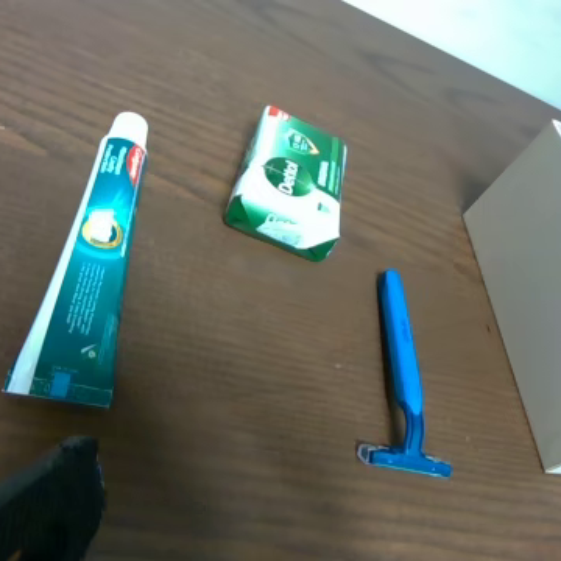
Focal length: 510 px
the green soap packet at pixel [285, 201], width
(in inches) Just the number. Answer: 2.1
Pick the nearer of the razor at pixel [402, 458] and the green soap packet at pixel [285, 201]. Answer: razor
